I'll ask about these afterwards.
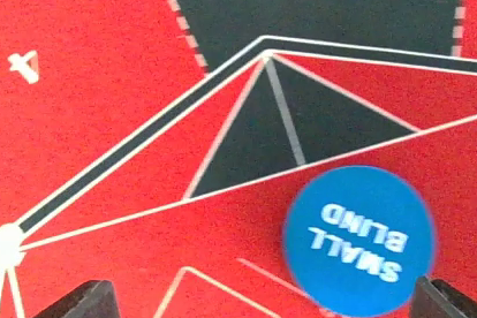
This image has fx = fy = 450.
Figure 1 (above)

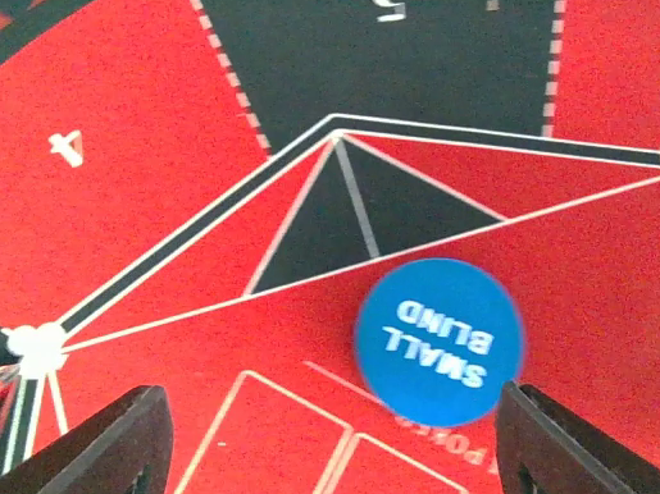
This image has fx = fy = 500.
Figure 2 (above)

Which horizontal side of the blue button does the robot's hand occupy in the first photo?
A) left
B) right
A
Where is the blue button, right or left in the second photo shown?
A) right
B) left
A
